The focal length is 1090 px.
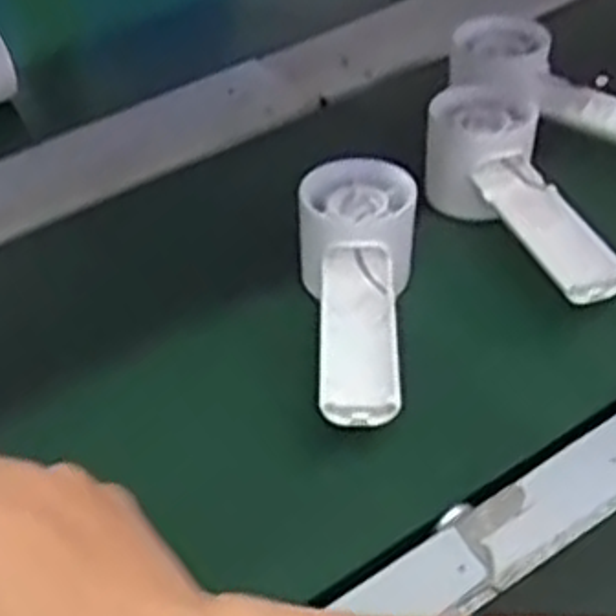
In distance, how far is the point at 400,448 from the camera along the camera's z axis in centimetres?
54.5

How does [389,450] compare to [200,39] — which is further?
[200,39]

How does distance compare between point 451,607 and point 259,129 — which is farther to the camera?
point 259,129

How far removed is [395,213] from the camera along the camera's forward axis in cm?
55.2

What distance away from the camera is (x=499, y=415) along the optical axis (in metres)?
0.52

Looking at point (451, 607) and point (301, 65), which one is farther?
point (301, 65)

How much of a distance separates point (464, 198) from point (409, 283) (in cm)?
7.0

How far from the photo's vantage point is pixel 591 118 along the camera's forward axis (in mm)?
660

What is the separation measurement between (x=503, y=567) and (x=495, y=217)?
8.56 inches

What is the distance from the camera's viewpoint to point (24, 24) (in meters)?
1.01

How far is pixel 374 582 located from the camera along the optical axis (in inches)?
17.18

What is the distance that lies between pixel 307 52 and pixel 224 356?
0.26 m

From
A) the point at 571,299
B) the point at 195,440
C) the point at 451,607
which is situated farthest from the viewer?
the point at 195,440

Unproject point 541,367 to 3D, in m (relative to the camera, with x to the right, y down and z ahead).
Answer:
(0.110, 0.029, 0.524)

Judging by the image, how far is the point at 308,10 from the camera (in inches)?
41.87

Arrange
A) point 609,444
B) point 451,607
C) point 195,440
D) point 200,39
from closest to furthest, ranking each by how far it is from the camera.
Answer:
point 451,607, point 609,444, point 195,440, point 200,39

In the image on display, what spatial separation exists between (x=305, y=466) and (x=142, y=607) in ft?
0.93

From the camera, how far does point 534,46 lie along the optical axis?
2.239ft

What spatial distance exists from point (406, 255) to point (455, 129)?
9.7 centimetres

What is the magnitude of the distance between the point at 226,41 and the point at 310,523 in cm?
65.7

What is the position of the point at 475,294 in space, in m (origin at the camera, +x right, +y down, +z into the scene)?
(0.083, -0.006, 0.552)

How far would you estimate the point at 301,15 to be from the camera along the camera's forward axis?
1.07 meters

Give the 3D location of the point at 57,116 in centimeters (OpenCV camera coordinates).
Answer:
(-24.3, -18.5, 105.7)
